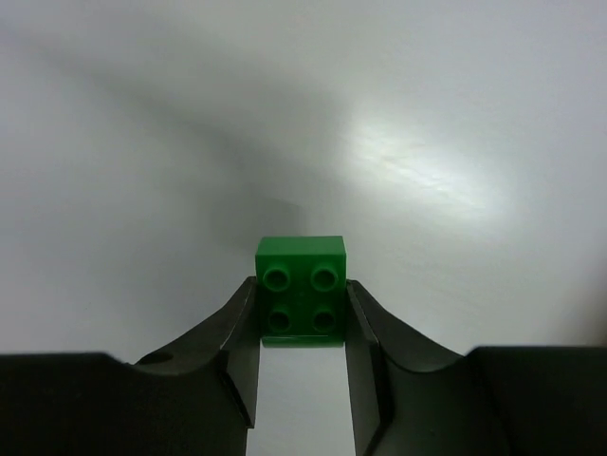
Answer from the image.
**Question:** How far away does the point at (497,241) sit from the point where this was shot?
**Answer:** Close to 18.3 centimetres.

**Question:** How far is the small green lego at (301,290) from where the picture was taken?
**Answer:** Depth: 13.1 centimetres.

**Question:** What depth does the camera see the point at (204,22) at?
**Answer:** Estimated at 15.8 centimetres.

**Question:** Please report the distance between the lens and the point at (255,330).
**Answer:** It's roughly 11.9 centimetres from the lens.

**Question:** What is the depth value of the point at (7,310)?
**Answer:** It's 19.0 centimetres away.

**Question:** Which is farther out, the point at (399,421) or the point at (248,88)?
**Answer:** The point at (248,88), by depth.

**Question:** Can you measure the point at (204,22) to the point at (255,330)?
**Answer:** Approximately 13.0 centimetres.

